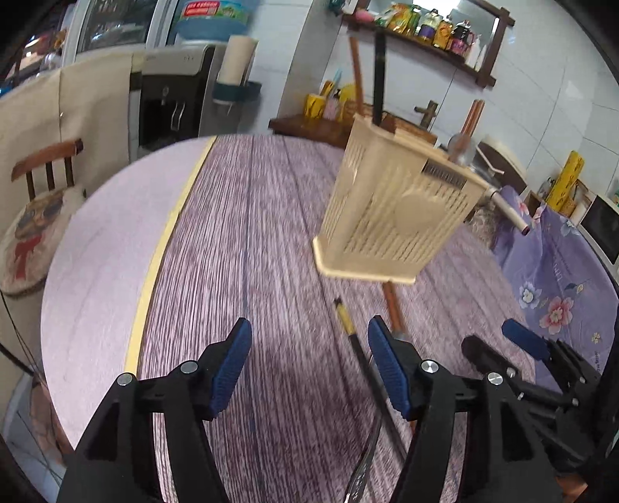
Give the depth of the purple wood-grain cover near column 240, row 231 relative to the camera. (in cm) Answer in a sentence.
The estimated depth of the purple wood-grain cover near column 240, row 231 from the camera is 26.1 cm.
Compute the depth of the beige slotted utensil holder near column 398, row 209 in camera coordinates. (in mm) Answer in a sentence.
Seen from the camera, the beige slotted utensil holder near column 398, row 209 lies at a depth of 193 mm.
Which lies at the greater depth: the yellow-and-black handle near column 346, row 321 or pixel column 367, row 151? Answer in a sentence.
In this photo, of the yellow-and-black handle near column 346, row 321 and pixel column 367, row 151, the more distant one is the yellow-and-black handle near column 346, row 321.
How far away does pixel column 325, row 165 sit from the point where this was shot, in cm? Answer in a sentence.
Pixel column 325, row 165 lies at roughly 48.0 cm from the camera.
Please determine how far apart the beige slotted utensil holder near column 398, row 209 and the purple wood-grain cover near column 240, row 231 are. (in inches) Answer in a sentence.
The distance from the beige slotted utensil holder near column 398, row 209 to the purple wood-grain cover near column 240, row 231 is 6.7 in.
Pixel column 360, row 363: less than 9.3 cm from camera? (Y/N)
N
